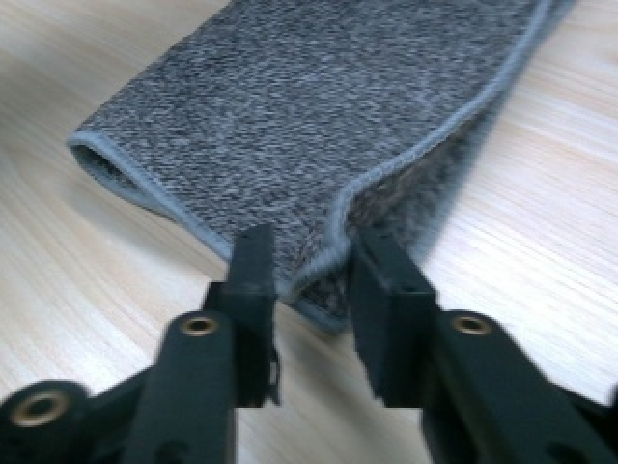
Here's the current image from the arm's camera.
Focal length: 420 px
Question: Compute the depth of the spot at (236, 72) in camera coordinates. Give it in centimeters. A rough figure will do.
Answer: The depth is 17 centimeters.

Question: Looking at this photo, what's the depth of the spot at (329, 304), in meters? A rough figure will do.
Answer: It's about 0.11 meters away.

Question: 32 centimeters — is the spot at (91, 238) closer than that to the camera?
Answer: yes

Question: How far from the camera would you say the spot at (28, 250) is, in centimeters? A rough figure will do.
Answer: It's about 15 centimeters away.

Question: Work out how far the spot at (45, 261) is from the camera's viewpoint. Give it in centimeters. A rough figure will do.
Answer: It's roughly 15 centimeters from the lens.

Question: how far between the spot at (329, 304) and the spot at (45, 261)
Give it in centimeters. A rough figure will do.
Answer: Estimated: 11 centimeters.

